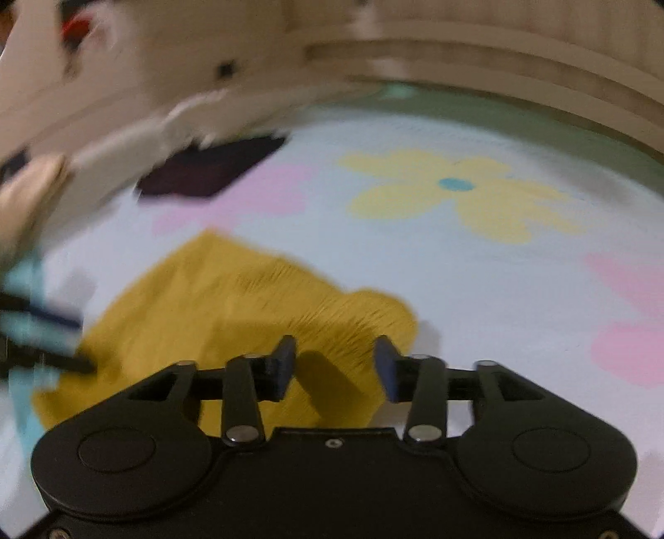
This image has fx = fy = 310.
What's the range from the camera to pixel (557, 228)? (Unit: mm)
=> approximately 280 mm
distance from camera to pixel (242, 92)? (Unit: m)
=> approximately 0.737 m
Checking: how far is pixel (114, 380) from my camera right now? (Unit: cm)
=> approximately 15.9 cm
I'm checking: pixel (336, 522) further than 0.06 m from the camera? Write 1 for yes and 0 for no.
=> 0
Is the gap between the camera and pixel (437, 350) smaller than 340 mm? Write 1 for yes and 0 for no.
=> 1
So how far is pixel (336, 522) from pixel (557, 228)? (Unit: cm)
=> approximately 35.9 cm
